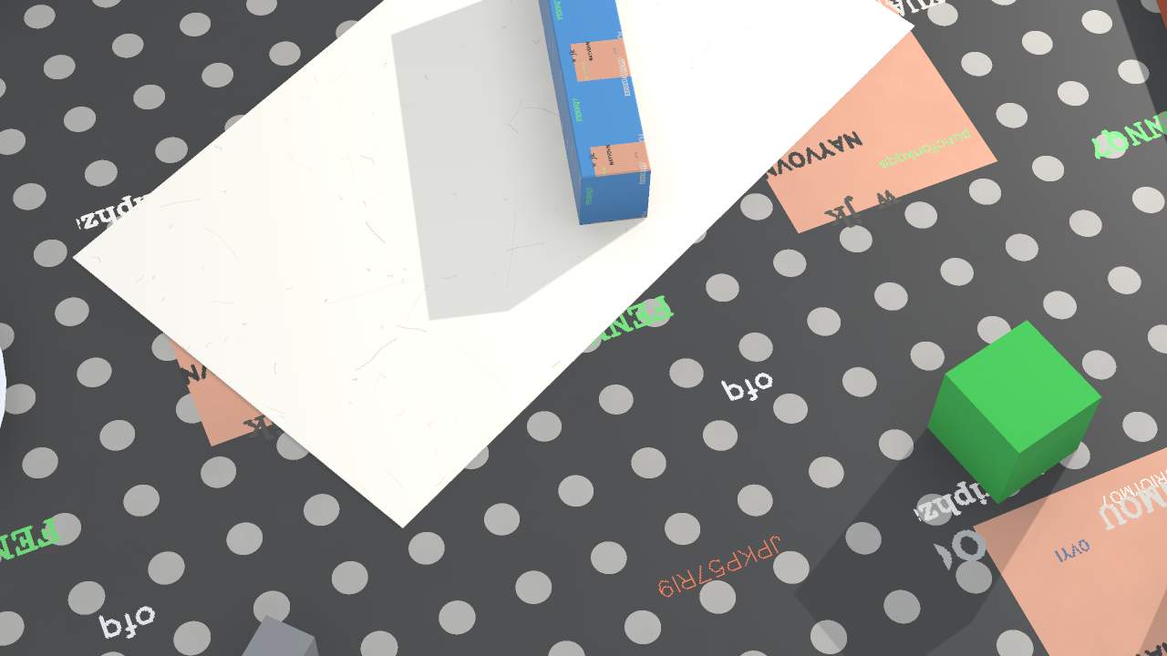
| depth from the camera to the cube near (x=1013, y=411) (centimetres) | 103 |
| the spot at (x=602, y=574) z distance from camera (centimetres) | 104 |
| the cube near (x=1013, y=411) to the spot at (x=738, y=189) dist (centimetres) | 22 |
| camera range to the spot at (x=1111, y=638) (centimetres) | 103 |
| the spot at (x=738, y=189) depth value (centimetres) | 117 |
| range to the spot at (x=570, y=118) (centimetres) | 114 |
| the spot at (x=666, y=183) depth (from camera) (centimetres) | 117 |
